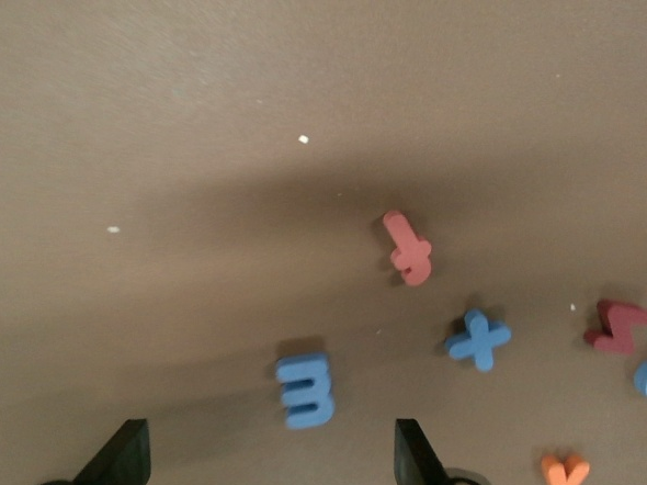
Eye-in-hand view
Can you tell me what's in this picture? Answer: Several colorful letter-like pieces lie scattered on a plain brownish surface, with two dark gripper fingers showing at the bottom edge.
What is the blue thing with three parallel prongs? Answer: It looks like a toy letter m turned on its side.
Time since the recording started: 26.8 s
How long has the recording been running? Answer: 26.8 seconds
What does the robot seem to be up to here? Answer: It seems to be getting ready to pick up small shapes scattered on a flat surface.
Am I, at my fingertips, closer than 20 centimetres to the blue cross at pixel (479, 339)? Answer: Yep.
